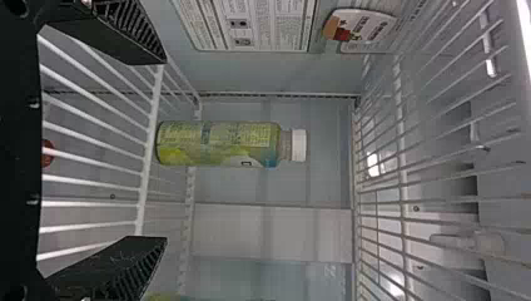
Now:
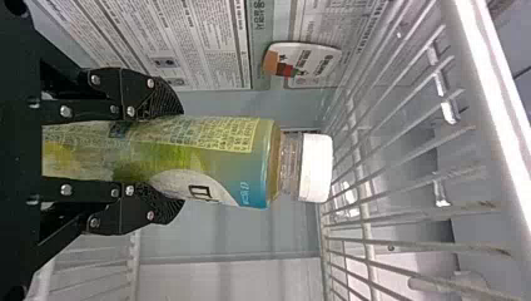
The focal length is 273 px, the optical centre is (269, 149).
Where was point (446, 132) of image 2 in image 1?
[486, 81]
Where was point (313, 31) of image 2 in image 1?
[374, 0]
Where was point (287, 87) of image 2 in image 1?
[339, 51]
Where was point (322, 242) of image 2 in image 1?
[354, 197]
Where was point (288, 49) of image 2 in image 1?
[349, 15]
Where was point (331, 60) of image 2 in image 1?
[385, 27]
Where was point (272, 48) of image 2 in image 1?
[335, 13]
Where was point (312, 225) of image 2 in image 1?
[345, 180]
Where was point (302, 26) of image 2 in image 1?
out of view
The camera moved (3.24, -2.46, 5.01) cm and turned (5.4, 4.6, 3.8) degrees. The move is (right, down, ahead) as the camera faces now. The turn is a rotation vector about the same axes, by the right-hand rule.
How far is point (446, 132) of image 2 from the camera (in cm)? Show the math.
Match in image 1: (486, 81)
Lens distortion: small
Corrected for the turn = (486, 81) rotated by (-5.4, -4.6, -3.8) degrees = (445, 98)
Shift in y = 98 − 132 = -34 px
Pixels from centre = 98 − 149 = -51 px
Depth = (focal length × move down − pixels from centre × move ahead) / shift = (273 × (-2.46) − (-51) × 5.01) / (-34) = (-671.58 − (-255.51)) / (-34) = -416.07 / (-34) = 12.2 cm
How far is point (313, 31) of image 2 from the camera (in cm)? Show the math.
Match in image 1: (374, 0)
Lens distortion: small
Corrected for the turn = (374, 0) rotated by (-5.4, -4.6, -3.8) degrees = (337, 30)
Shift in x = 337 − 313 = 24 px
Pixels from centre = 337 − 269 = 68 px
Depth = (focal length × move right − pixels from centre × move ahead) / shift = (273 × 3.24 − 68 × 5.01) / 24 = (884.52 − 340.68) / 24 = 543.84 / 24 = 22.7 cm
